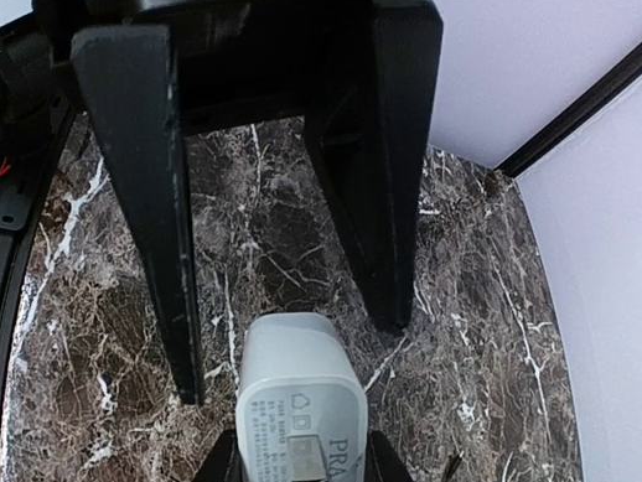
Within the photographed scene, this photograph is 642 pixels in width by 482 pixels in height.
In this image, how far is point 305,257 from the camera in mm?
439

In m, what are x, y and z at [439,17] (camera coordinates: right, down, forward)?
(0.029, -0.053, 0.089)

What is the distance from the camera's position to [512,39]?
52.0 cm

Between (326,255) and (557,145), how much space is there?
52.4cm

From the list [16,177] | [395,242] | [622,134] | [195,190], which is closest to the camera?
[395,242]

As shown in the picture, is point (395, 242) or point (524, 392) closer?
point (395, 242)

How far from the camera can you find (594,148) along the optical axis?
61.2 cm

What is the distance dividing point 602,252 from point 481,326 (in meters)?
0.266

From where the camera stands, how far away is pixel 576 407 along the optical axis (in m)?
0.554

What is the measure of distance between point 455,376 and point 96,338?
37.8 centimetres

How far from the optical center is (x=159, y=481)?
0.221ft

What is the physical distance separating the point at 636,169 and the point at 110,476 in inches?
30.17

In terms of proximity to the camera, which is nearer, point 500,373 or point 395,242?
point 395,242

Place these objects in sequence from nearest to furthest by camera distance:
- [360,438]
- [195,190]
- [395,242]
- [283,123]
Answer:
[360,438] → [395,242] → [195,190] → [283,123]

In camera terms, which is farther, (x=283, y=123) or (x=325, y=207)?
(x=283, y=123)

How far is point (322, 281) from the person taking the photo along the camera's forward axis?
43.5 cm

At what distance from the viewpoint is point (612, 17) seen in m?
0.473

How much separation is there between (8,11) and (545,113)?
767mm

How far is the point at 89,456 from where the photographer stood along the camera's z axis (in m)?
0.261

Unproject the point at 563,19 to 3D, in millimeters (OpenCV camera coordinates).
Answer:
(351, -314, 485)

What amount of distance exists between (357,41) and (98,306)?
314mm

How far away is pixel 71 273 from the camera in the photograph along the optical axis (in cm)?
31.7

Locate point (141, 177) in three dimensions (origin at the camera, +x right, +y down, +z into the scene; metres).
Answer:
(-0.035, -0.012, 0.077)
